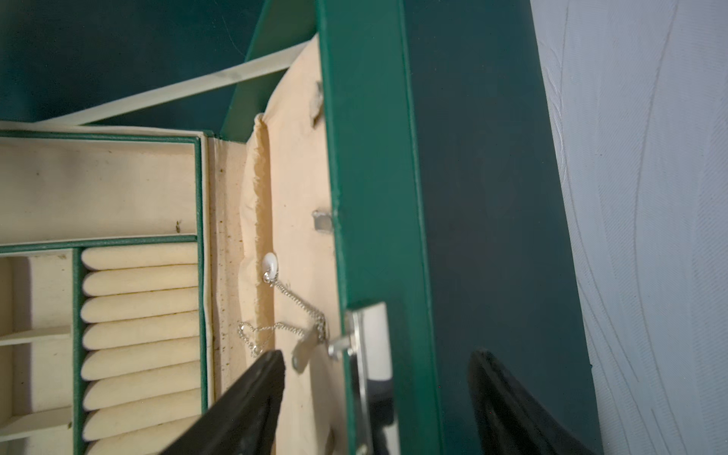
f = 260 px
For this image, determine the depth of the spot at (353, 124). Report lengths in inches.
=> ~2.8 inches
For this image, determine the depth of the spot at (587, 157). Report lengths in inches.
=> ~12.8 inches
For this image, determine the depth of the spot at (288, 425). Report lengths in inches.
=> ~4.9 inches
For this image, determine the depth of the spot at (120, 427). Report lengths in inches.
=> ~6.6 inches
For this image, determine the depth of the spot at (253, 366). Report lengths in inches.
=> ~3.4 inches
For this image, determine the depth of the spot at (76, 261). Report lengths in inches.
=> ~6.5 inches
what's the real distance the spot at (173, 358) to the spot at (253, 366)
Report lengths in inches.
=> ~5.5 inches
